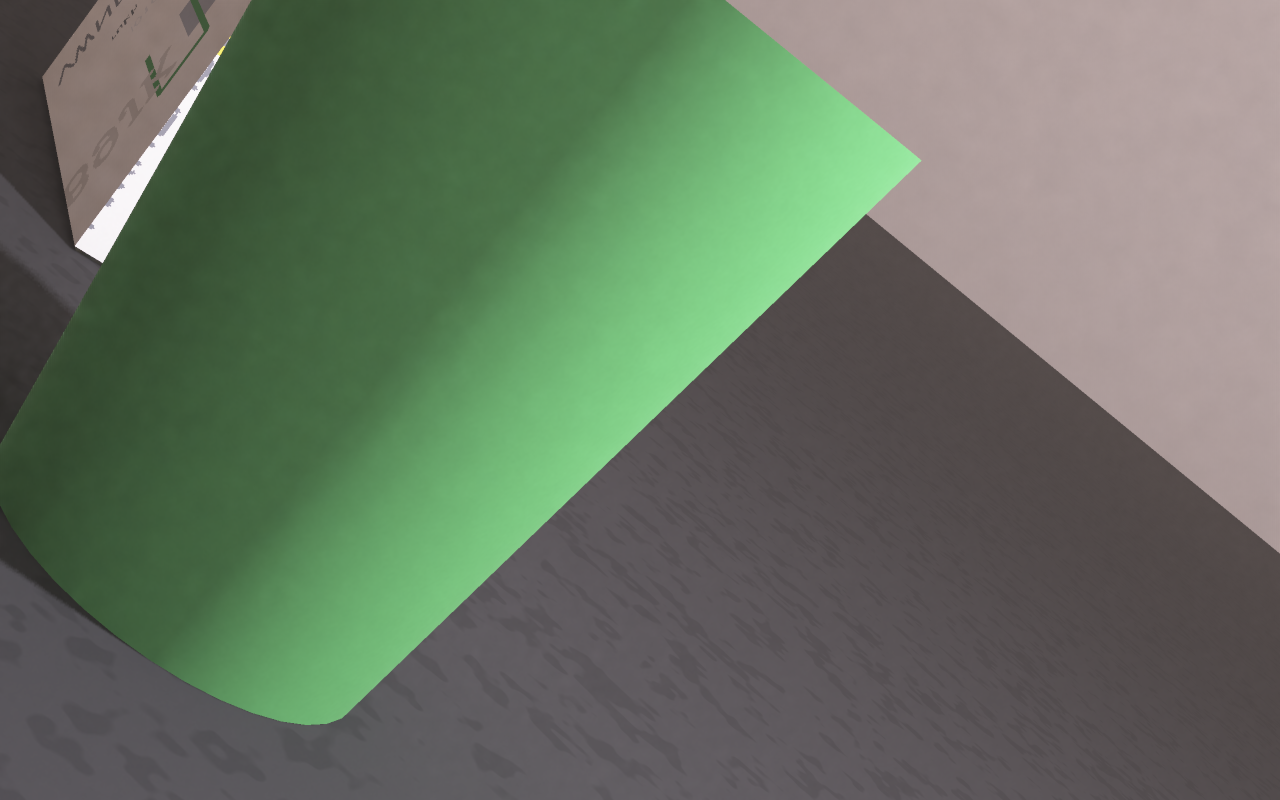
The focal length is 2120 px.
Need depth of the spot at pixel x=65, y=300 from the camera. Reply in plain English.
Roughly 0.333 m from the viewpoint.

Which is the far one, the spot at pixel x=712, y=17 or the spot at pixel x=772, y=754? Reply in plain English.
The spot at pixel x=772, y=754 is the farther one.

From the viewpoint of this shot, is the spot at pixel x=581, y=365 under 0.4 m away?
yes

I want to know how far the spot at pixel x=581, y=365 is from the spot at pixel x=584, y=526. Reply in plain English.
About 0.200 m apart.

